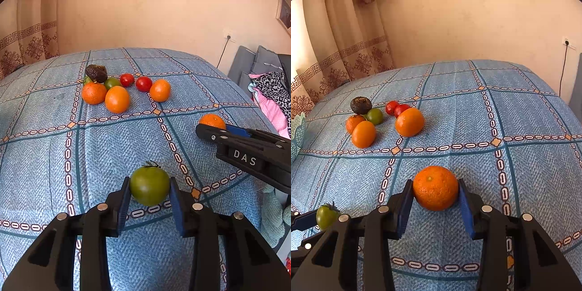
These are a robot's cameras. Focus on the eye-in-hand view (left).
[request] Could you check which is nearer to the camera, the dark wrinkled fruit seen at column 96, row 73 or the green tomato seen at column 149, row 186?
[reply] the green tomato
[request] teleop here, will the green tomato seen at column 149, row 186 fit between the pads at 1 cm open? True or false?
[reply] false
